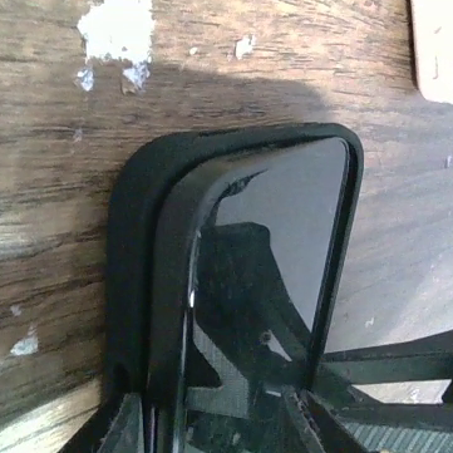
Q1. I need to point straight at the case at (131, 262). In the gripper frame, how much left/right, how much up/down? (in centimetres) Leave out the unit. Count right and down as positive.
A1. (-1.4, -3.2)

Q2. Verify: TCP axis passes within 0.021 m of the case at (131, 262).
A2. no

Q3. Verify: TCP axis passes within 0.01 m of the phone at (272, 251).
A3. no

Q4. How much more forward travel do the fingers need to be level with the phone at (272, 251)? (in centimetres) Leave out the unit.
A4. 2.3

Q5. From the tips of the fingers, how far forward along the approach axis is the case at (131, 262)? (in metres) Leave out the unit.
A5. 0.005

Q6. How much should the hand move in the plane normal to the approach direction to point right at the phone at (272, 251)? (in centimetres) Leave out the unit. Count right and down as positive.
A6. (1.3, -2.5)

